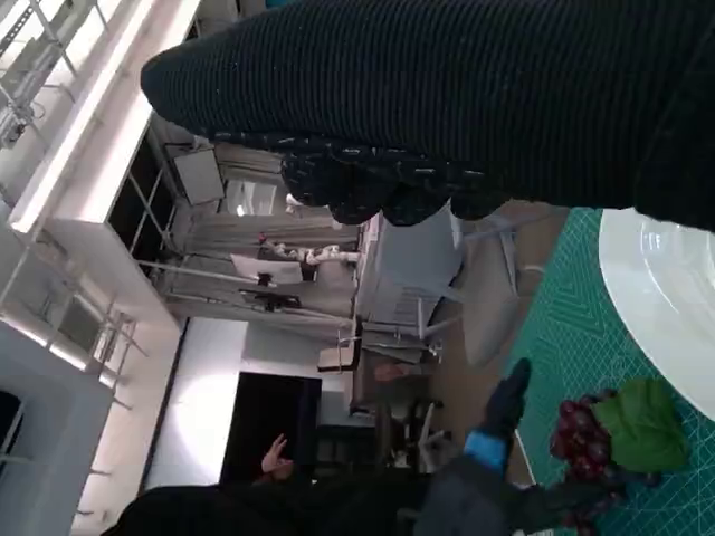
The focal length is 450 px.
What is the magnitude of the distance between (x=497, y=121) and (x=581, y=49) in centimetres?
1.4

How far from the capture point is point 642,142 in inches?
2.46

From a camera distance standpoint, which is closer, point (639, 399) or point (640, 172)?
point (640, 172)

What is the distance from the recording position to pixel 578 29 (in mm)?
63

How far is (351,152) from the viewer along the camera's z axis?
85 millimetres

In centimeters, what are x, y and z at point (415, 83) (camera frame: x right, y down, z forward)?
(0.9, -3.0, 7.2)

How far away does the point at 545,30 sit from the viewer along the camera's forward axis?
0.210 feet

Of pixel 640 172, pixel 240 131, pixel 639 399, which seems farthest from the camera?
pixel 639 399

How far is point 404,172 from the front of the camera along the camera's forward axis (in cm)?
8.4

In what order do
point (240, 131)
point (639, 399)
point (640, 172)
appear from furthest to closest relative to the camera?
point (639, 399) → point (240, 131) → point (640, 172)

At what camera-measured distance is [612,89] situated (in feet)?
0.20

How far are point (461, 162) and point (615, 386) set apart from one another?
1.408ft

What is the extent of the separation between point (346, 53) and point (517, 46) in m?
0.03

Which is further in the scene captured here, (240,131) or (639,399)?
(639,399)

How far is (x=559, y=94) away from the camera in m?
0.06

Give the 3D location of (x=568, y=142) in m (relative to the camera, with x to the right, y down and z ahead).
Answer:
(0.032, -0.018, 0.067)

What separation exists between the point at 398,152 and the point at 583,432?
411 mm

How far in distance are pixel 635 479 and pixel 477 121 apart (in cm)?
42.0

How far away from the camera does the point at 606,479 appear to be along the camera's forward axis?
38.4 centimetres

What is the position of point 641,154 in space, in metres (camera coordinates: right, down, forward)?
(0.041, -0.016, 0.064)

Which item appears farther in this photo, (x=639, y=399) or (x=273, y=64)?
(x=639, y=399)

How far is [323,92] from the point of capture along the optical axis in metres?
0.08

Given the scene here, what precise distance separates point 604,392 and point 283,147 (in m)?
0.43
